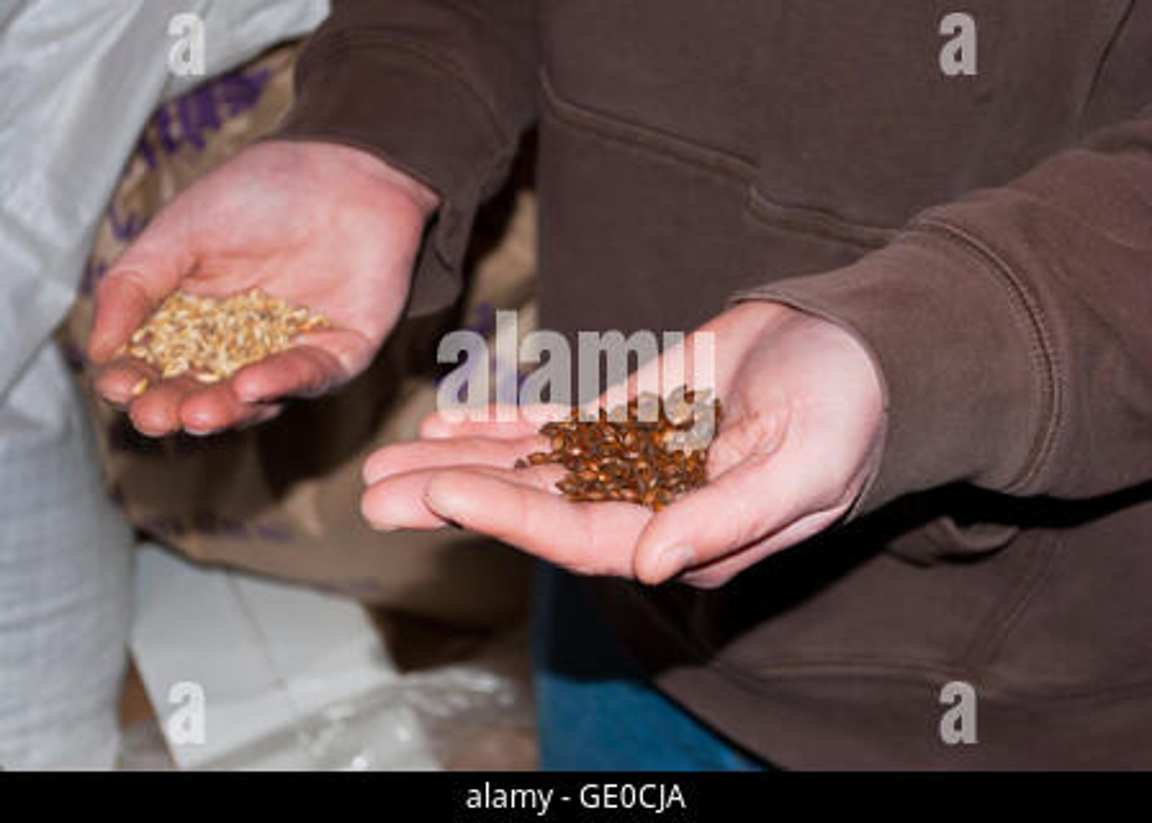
Question: checking depth order, the surface at (x=952, y=9) or the surface at (x=682, y=248) nearer the camera?
Answer: the surface at (x=952, y=9)

Question: Estimate the extra distance from the camera to the surface at (x=3, y=410) compared with the pile of grain in palm at (x=217, y=333). Roughly is fine.
Answer: about 12 centimetres

Question: What depth would a depth sensor at the camera report for the surface at (x=122, y=3)? Roughly is fine.
Answer: about 64 centimetres

Question: I'm wondering how far the pile of grain in palm at (x=217, y=333) is from the surface at (x=952, y=9). Roughly is fine.
Answer: about 27 centimetres

Question: Using depth, how far is the surface at (x=3, y=410) from the surface at (x=122, y=3)? Roughly is fine.
Answer: about 18 centimetres

